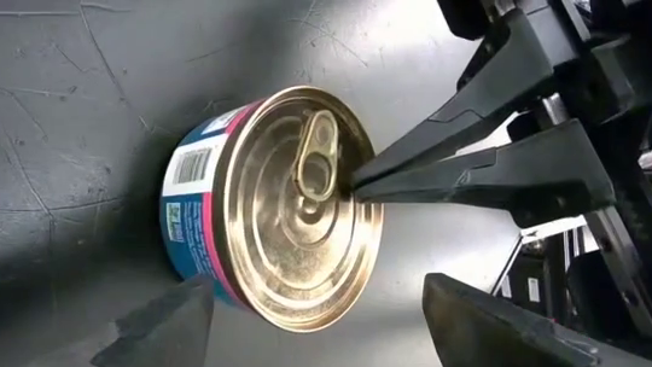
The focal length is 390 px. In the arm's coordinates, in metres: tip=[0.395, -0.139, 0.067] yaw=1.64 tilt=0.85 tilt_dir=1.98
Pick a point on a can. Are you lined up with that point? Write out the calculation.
Can: pixel (269, 228)
Spot straight below the gripper: (257, 275)
Offset right in the picture ≈ 0.008 m
Offset up in the picture ≈ 0.014 m
Picture right, in the arm's axes = (cos(yaw), sin(yaw)) = (cos(1.64), sin(1.64)) = (-0.069, 0.998)
Picture up, in the arm's axes = (-sin(yaw), cos(yaw)) = (-0.998, -0.069)
Move = offset right × picture right + offset up × picture up = 0.008 × (-0.069, 0.998) + 0.014 × (-0.998, -0.069) = (-0.015, 0.007) m
Target = tip + move = (0.395, -0.139) + (-0.015, 0.007) = (0.380, -0.132) m
Length of the move = √((-0.015)² + 0.007²) = 0.017 m
Lined up (within 0.02 m)? 0.017 < 0.02, so yes
